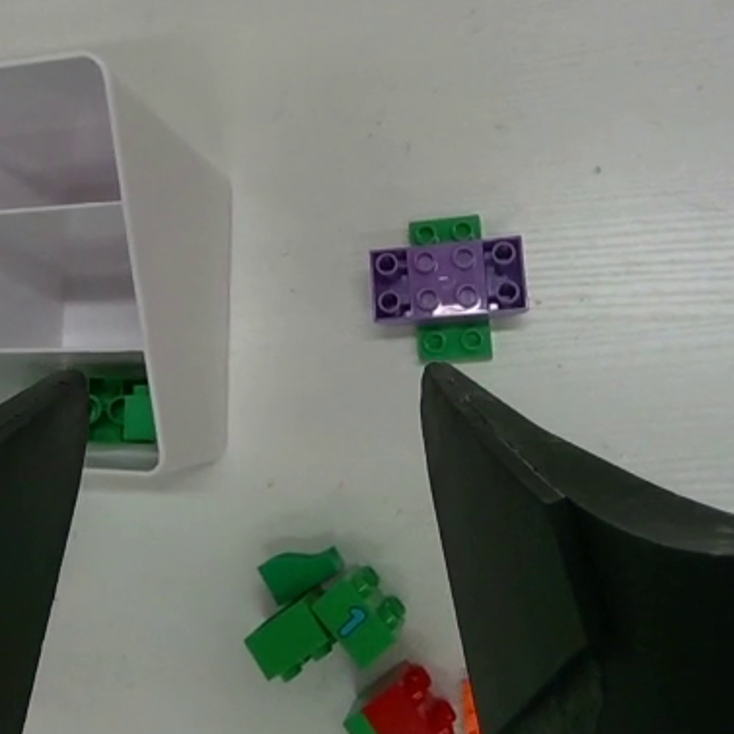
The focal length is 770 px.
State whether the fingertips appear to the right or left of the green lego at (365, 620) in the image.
Left
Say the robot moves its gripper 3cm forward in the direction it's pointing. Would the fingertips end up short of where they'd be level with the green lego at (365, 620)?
No
